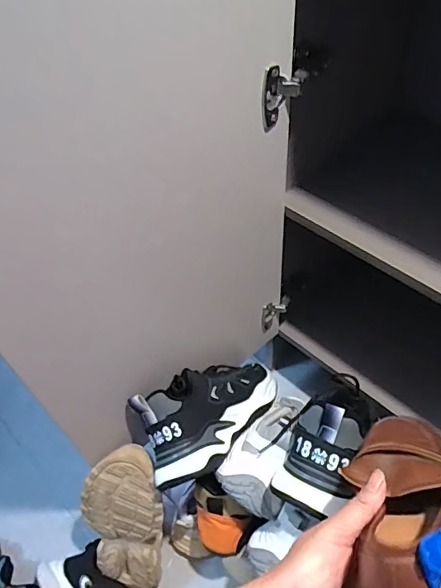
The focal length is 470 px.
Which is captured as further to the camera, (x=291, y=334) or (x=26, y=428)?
(x=26, y=428)

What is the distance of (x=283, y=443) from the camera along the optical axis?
0.585 meters

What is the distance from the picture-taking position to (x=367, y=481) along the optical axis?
1.195 ft

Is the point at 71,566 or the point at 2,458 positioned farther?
the point at 2,458

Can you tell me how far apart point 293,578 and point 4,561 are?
24.83 inches

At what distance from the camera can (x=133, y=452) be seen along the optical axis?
645 millimetres

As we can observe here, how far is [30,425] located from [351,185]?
1106 mm

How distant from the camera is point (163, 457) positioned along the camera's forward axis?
608 mm

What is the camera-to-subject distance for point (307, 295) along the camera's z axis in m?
0.879

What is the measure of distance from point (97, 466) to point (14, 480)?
869 millimetres

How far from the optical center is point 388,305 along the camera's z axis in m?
0.887

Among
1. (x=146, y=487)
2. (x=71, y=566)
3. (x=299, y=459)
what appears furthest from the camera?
(x=71, y=566)

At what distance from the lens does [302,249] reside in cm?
76.8

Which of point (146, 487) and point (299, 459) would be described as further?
point (146, 487)

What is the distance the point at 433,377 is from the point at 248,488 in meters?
0.458

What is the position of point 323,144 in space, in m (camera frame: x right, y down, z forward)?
(0.138, -0.199, 0.631)

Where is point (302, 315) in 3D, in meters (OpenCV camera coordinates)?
(0.154, 0.041, 0.886)

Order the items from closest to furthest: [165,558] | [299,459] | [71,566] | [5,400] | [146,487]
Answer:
[299,459] < [146,487] < [71,566] < [165,558] < [5,400]

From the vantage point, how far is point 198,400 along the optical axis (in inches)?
24.96

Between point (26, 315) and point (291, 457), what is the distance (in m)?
0.344

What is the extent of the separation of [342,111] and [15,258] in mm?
443

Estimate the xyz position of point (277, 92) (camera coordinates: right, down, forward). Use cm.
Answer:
(5.9, -21.0, 49.2)

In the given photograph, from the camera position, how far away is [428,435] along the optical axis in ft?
1.443
